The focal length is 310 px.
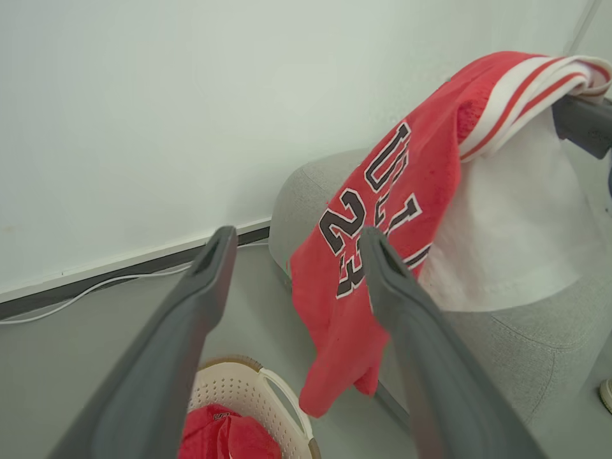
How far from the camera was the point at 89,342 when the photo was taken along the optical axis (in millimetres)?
527

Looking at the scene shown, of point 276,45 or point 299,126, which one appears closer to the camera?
point 276,45

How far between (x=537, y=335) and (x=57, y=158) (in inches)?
27.14

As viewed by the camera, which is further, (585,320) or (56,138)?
(56,138)

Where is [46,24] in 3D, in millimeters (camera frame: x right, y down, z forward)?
(-335, -266, 358)

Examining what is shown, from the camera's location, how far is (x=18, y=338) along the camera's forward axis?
0.50 metres

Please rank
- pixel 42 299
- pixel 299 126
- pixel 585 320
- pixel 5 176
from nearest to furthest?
1. pixel 585 320
2. pixel 5 176
3. pixel 42 299
4. pixel 299 126

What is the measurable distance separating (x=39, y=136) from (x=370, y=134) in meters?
0.77

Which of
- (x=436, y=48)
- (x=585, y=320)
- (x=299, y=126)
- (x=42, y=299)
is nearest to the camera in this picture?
(x=585, y=320)

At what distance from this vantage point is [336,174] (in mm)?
556

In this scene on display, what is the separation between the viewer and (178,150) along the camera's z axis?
0.57 m

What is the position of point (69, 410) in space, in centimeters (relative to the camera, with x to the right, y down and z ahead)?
(-35.6, 27.6, 44.0)

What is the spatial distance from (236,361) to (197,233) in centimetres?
37.0

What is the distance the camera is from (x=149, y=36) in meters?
0.44

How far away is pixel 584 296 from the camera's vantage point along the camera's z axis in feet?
1.30

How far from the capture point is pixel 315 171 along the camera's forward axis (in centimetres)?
57.3

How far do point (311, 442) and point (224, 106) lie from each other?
55.8cm

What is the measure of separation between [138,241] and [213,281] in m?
0.63

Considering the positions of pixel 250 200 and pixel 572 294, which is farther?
pixel 250 200

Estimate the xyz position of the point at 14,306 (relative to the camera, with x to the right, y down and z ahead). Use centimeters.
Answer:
(-53.1, 14.3, 51.9)

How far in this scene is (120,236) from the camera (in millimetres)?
594

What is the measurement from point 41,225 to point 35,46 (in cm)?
28.3

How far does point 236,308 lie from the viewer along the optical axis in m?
0.65
